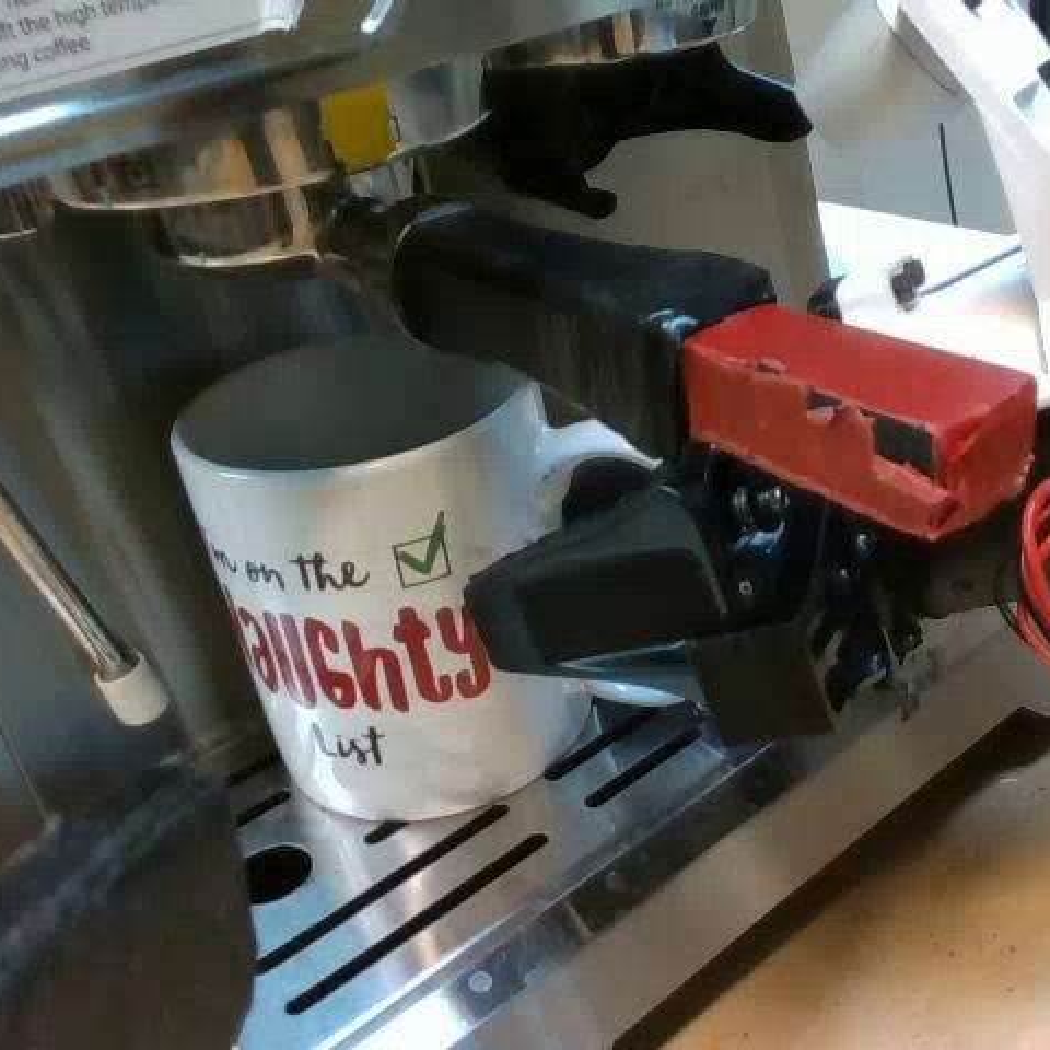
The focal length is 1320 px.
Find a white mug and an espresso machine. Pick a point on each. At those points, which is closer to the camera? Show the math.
White mug: pixel (366, 591), depth ≈ 28.0 cm
Espresso machine: pixel (213, 132), depth ≈ 20.5 cm
Comparison: 20.5 < 28.0
Closer: espresso machine
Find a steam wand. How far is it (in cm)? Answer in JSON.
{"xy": [62, 591], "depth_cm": 30.6}
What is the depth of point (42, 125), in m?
0.179
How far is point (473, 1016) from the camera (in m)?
0.268
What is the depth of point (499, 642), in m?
0.273
